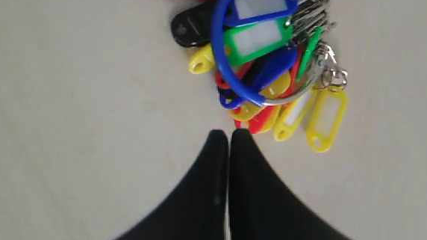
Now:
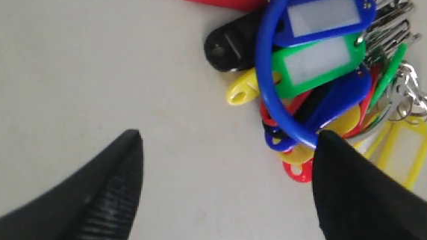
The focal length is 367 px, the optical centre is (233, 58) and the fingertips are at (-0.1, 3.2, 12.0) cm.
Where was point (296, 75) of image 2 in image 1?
[242, 49]
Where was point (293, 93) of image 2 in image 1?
[240, 62]
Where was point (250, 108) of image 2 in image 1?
[207, 76]
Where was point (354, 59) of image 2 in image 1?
[284, 37]
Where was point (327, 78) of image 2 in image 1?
[265, 51]
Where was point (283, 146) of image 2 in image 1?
[233, 104]
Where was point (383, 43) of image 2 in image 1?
[306, 28]
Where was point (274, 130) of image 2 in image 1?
[227, 92]
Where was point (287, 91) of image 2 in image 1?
[236, 61]
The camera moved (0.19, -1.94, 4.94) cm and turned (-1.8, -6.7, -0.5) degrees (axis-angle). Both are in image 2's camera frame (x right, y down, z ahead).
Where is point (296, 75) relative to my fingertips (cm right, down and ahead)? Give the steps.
Match in image 1: (242, 49)
Lens distortion: small
Corrected for the turn = (242, 49) rotated by (1.8, 6.7, 0.5) degrees = (285, 38)
Parallax in y = 38 - 75 = -37 px
Pixels from centre = 38 - 58 = -20 px
Depth = (focal length * move down - pixels from centre * move ahead) / parallax = (367 * (-1.94) - (-20) * 4.94) / (-37) = (-711.98 - (-98.8)) / (-37) = -613.18 / (-37) = 16.6 cm
Right of the camera = (x - centre x) * depth / focal length = (296 - 233) * 16.6 / 367 = 2.8 cm
Down from the camera = (y - centre y) * depth / focal length = (75 - 58) * 16.6 / 367 = 0.8 cm
Offset = (right, down, depth) - fingertips = (2.8, 0.8, 16.6) - (-0.1, 3.2, 12.0) = (2.9, -2.4, 4.6) cm
Between the fingers? no
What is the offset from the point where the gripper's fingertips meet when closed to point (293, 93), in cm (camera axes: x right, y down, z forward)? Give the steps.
Match in image 1: (240, 62)
Lens distortion: small
Corrected for the turn = (240, 62) rotated by (1.8, 6.7, 0.5) degrees = (283, 51)
Parallax in y = 51 - 93 = -42 px
Pixels from centre = 51 - 58 = -7 px
Depth = (focal length * move down - pixels from centre * move ahead) / parallax = (367 * (-1.94) - (-7) * 4.94) / (-42) = (-711.98 - (-34.58)) / (-42) = -677.4 / (-42) = 16.1 cm
Right of the camera = (x - centre x) * depth / focal length = (293 - 233) * 16.1 / 367 = 2.6 cm
Down from the camera = (y - centre y) * depth / focal length = (93 - 58) * 16.1 / 367 = 1.5 cm
Offset = (right, down, depth) - fingertips = (2.6, 1.5, 16.1) - (-0.1, 3.2, 12.0) = (2.7, -1.7, 4.1) cm
Between the fingers? no
